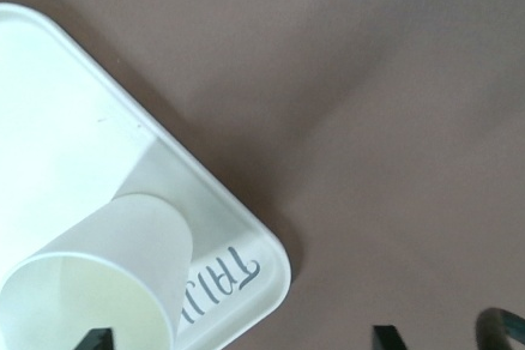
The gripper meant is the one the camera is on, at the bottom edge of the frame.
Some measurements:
The arm brings its fingertips to the cream bear-printed tray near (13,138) by translating the gripper 13.0 cm left, 6.5 cm up and 9.7 cm forward.
The Euclidean distance from the gripper fingertips to the cup is 10.5 cm.
